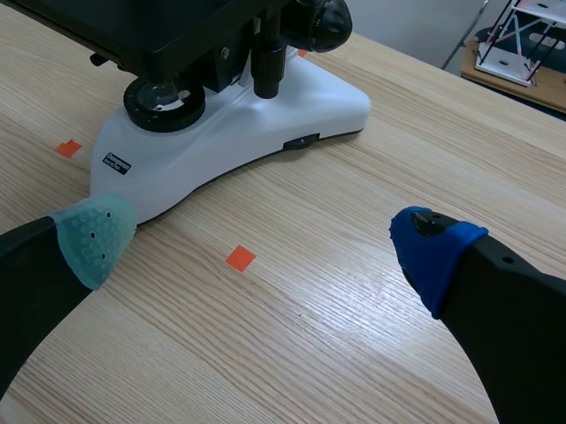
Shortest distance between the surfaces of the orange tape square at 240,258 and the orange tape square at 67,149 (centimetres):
20 centimeters
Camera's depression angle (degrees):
58°
